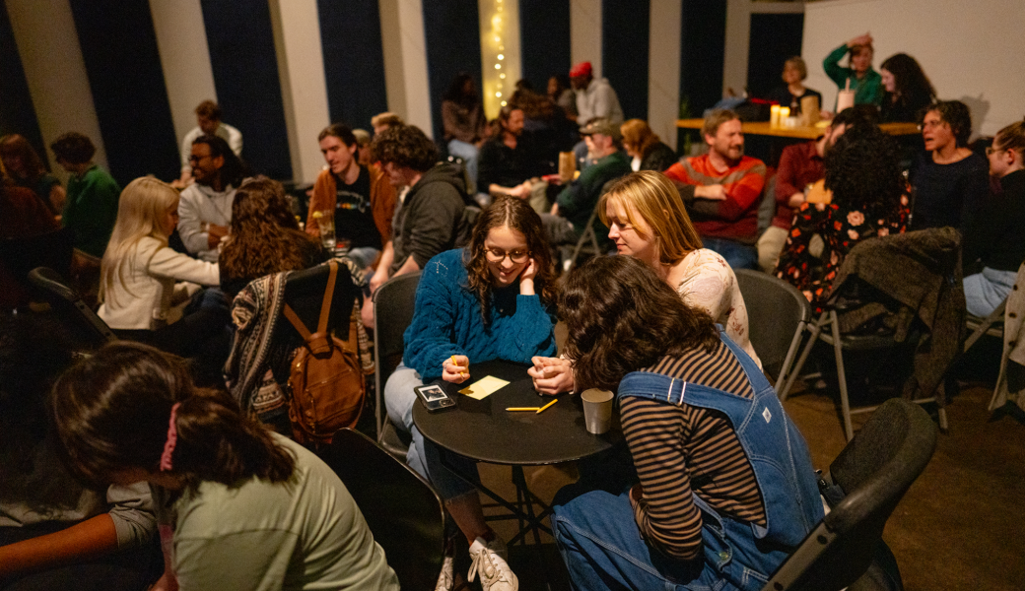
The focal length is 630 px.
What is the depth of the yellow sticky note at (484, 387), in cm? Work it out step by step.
Opposite edges: (458, 391), (509, 381)
Actual size: about 15.7 cm
Apparent size = sqrt((509 - 458)^2 + (391 - 381)^2) = 52 px
Distance from the camera = focal length * actual size / apparent size = 630 * 15.7 / 52 = 190.2 cm
